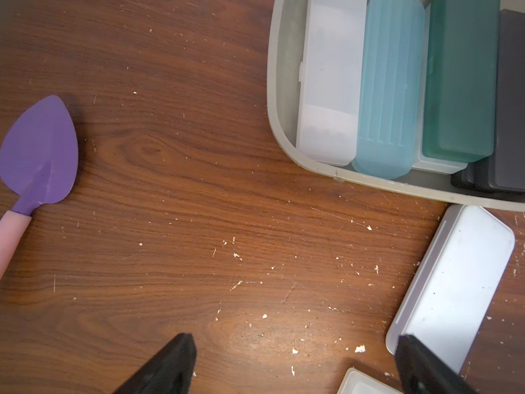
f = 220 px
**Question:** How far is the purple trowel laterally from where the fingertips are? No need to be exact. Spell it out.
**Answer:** left by twenty-seven centimetres

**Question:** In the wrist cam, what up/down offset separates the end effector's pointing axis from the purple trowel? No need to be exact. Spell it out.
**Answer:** up by three centimetres

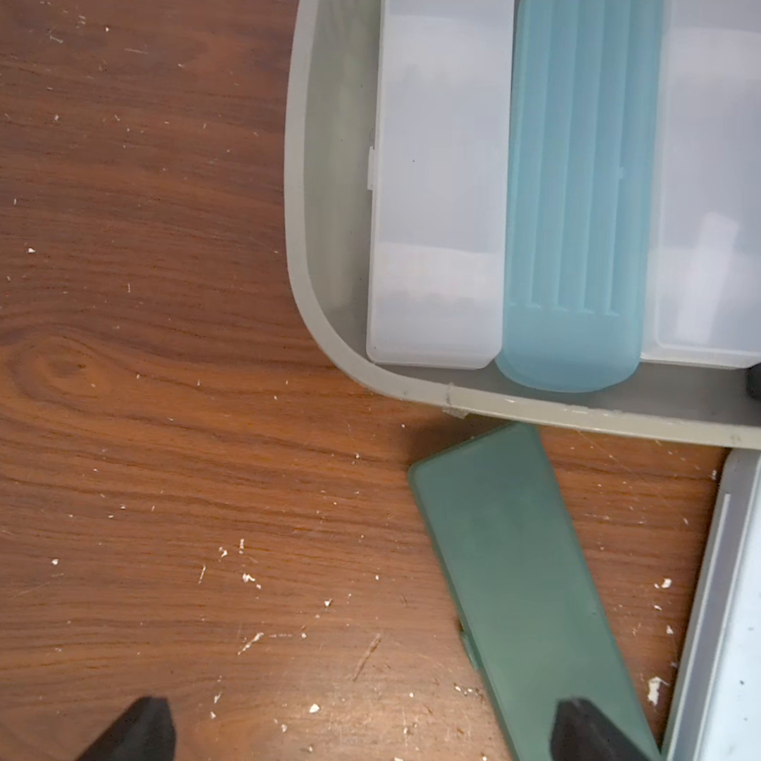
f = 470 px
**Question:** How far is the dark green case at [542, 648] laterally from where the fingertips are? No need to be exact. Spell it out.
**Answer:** right by nine centimetres

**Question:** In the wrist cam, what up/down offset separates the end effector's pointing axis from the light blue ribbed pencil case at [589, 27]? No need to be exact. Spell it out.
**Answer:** up by fifteen centimetres

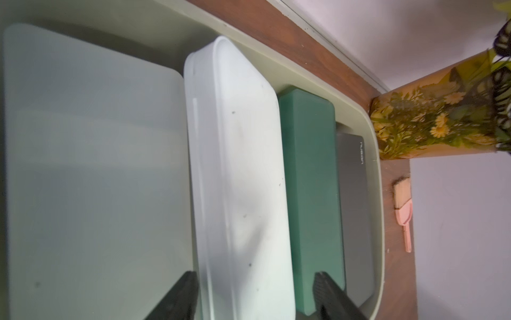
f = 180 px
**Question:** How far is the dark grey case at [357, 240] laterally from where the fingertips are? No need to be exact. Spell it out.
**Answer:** right by thirteen centimetres

